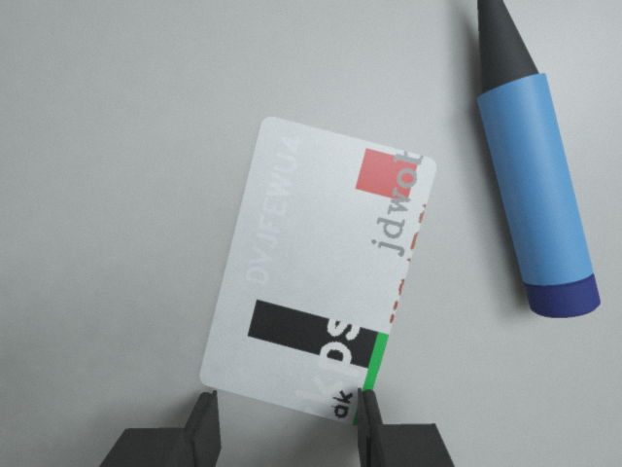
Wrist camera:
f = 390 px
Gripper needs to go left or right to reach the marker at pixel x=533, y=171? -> right
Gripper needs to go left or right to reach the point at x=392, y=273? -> right
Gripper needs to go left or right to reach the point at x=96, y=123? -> left
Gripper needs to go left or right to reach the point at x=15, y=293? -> left
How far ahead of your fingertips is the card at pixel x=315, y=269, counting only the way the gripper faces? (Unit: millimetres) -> ~8 mm
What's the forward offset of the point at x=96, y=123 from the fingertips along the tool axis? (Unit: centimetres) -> ~1.5 cm
